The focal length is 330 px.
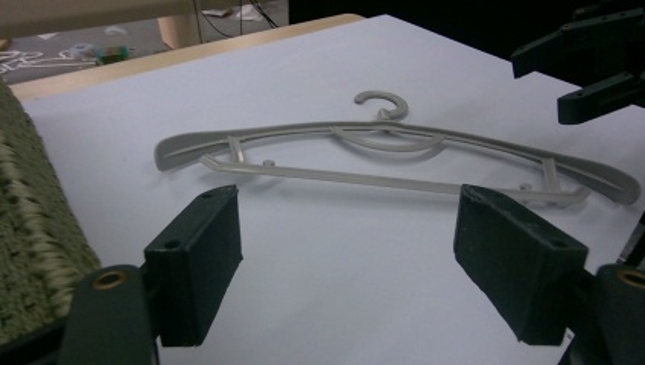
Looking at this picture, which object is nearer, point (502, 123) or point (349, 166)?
point (349, 166)

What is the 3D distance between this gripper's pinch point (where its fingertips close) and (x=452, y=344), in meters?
0.15

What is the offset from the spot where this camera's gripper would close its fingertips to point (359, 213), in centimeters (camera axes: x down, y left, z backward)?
(1.8, -2.1, -16.1)

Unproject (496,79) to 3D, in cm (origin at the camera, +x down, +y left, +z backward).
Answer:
(-15.1, -25.4, -48.0)

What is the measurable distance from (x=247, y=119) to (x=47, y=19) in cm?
135.2

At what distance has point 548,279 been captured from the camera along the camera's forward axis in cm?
6.8

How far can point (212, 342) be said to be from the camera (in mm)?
192

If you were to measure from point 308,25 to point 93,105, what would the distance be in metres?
0.41

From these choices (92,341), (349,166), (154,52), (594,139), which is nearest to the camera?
(92,341)

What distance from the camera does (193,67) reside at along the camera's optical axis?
0.44 meters

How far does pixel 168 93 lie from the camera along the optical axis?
1.268ft

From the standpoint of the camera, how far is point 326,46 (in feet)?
1.72

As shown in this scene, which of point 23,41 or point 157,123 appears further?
point 23,41

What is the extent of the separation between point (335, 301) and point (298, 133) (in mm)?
185

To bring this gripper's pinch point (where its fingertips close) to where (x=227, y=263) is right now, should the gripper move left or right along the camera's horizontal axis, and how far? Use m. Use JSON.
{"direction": "left", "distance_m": 0.035}

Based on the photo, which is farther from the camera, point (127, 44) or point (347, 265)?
point (127, 44)

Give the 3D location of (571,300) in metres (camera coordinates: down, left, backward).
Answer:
(0.024, -0.051, -0.068)

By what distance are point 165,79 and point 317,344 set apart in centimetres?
36.5

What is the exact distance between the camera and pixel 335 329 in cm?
20.4

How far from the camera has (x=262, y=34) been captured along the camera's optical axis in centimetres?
58.2

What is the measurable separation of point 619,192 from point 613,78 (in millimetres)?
142

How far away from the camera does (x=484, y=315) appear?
0.715 feet

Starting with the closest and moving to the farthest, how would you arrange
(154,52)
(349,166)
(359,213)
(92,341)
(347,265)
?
(92,341) → (347,265) → (359,213) → (349,166) → (154,52)

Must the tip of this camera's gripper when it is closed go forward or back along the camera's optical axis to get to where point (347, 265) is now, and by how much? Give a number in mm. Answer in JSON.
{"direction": "forward", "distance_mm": 124}

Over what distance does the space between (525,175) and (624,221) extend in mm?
86

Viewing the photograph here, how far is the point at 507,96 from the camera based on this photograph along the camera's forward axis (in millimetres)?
447

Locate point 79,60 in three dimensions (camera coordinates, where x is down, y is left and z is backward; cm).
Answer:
(-64.7, 127.9, -172.4)
